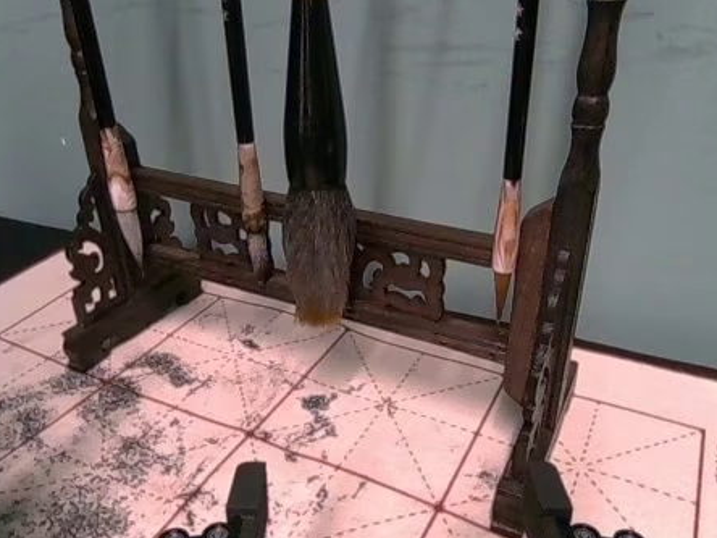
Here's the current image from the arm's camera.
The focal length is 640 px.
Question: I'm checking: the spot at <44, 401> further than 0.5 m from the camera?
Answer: no

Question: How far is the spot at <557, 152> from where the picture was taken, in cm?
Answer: 34.7 cm

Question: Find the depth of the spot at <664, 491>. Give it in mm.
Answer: 273 mm

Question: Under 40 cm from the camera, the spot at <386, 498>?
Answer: yes

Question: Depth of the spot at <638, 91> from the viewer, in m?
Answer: 0.315 m

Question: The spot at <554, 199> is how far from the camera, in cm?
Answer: 23.7 cm

